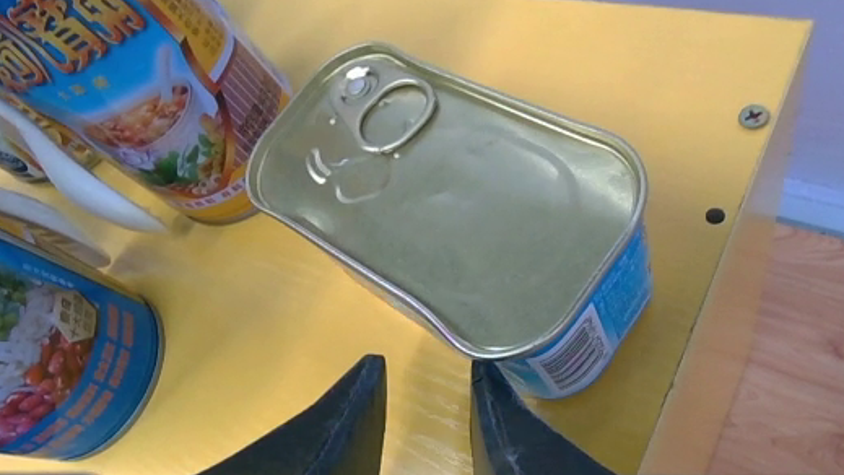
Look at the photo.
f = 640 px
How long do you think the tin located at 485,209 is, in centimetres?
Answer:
Best guess, 10.6 cm.
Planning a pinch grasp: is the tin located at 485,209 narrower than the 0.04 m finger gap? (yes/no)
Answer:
No.
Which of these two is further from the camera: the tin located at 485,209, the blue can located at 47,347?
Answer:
Farther: the blue can
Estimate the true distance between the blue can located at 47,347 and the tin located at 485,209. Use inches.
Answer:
That's roughly 5.2 in.
